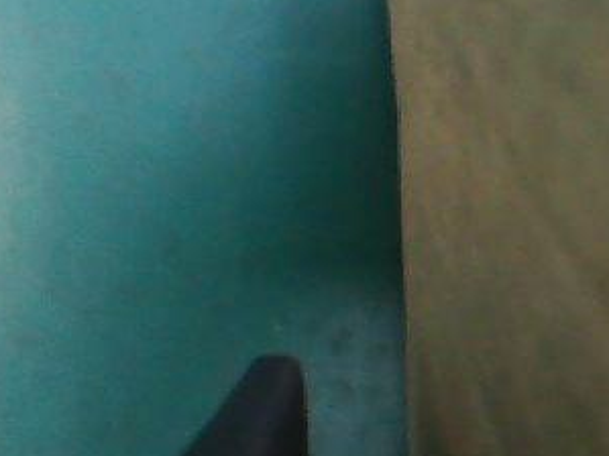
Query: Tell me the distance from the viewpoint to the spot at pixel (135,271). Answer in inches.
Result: 6.4 inches.
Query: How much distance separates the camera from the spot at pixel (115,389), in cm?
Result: 16.9 centimetres.
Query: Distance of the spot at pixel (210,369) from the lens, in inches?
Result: 6.6 inches.
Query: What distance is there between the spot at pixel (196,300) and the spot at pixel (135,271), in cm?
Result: 1.1 centimetres.
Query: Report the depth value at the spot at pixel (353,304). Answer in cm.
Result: 16.3 centimetres.
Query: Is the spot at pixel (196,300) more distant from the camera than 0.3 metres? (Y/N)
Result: N.
